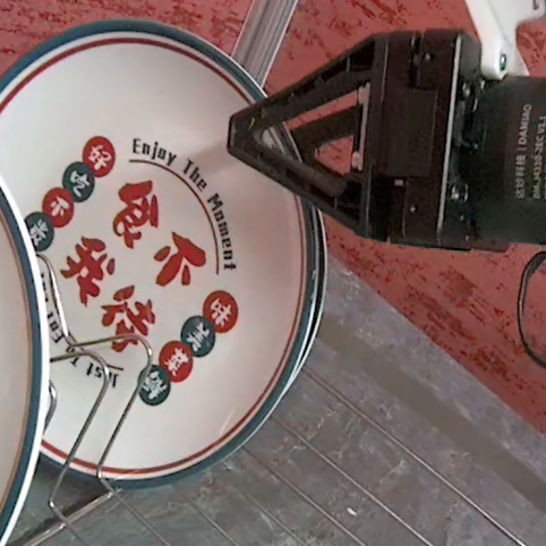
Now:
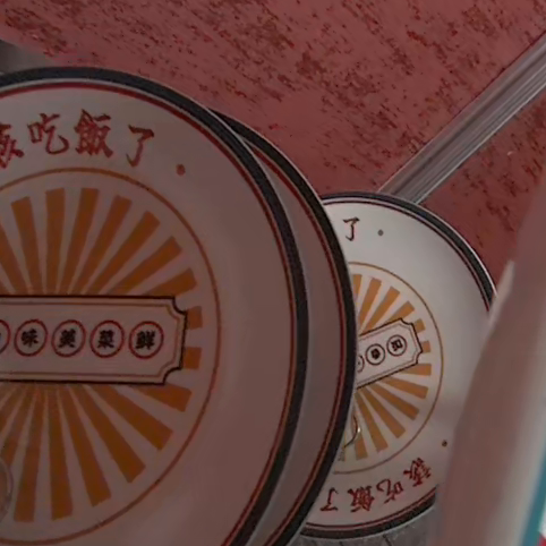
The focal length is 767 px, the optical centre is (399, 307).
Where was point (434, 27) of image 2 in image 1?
out of view
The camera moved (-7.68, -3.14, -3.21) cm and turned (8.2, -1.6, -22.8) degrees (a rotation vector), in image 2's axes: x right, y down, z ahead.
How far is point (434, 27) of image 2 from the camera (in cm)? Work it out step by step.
In image 1: out of view, so can't triangulate
Depth by eye ≈ 77.2 cm
